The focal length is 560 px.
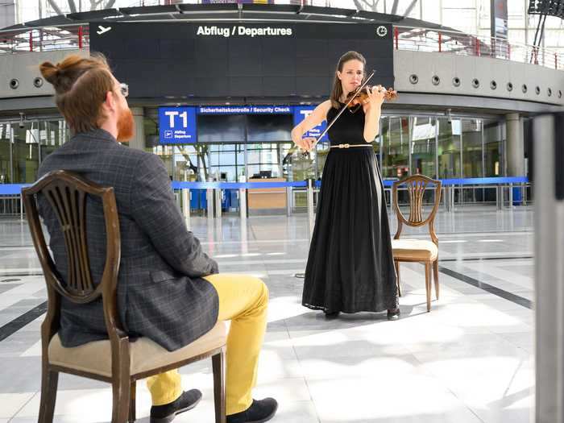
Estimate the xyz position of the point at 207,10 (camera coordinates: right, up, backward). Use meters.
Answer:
(-2.10, 5.67, -15.74)

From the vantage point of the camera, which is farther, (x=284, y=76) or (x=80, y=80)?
(x=284, y=76)

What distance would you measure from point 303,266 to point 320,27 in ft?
25.2

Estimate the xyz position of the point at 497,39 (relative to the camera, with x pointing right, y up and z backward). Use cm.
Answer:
(676, 541, -1755)

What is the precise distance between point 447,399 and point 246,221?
11658mm

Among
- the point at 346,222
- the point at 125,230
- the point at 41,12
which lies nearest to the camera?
the point at 125,230

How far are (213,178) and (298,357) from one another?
14501mm

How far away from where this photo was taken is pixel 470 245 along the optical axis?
24.3 feet

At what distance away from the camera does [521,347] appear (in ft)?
9.50

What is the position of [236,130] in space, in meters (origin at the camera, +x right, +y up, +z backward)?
(-1.30, 2.30, -15.97)

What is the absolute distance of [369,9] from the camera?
2402 cm

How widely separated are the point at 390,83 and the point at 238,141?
205 inches

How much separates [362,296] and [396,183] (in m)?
1.14

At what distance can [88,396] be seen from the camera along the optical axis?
236 centimetres

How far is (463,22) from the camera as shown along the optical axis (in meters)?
24.3

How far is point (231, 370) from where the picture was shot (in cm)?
198

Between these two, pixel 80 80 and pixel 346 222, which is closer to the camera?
pixel 80 80

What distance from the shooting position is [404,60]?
617 inches

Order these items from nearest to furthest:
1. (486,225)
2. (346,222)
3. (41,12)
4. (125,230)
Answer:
(125,230) → (346,222) → (486,225) → (41,12)

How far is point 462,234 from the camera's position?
8.82 metres

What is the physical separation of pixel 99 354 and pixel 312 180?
13.4 ft

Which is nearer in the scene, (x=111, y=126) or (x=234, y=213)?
(x=111, y=126)

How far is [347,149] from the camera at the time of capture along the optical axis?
356 cm
